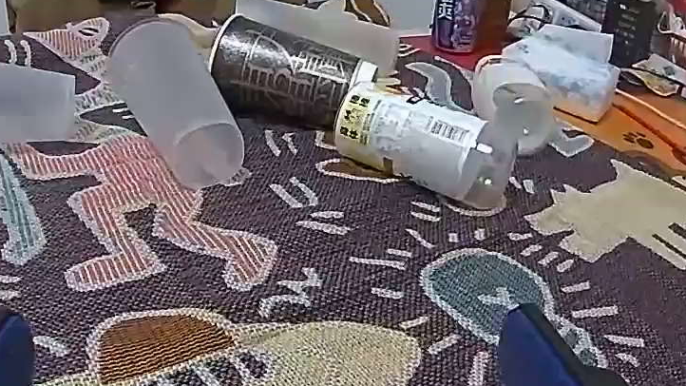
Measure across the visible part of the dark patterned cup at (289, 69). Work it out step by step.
Actual size ≈ 6.9 cm
Endpoints: (275, 112), (301, 37)
Size in pixels = √((301 − 275)² + (112 − 37)²) = 79 px
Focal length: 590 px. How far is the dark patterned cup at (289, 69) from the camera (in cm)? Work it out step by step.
Depth = focal length × actual size ÷ size in pixels = 590 × 6.9 ÷ 79 = 51.5 cm
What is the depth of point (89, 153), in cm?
44.7
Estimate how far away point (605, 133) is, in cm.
58.3
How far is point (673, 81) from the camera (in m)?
0.76
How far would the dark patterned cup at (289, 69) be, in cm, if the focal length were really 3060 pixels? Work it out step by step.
Depth = focal length × actual size ÷ size in pixels = 3060 × 6.9 ÷ 79 = 267.3 cm
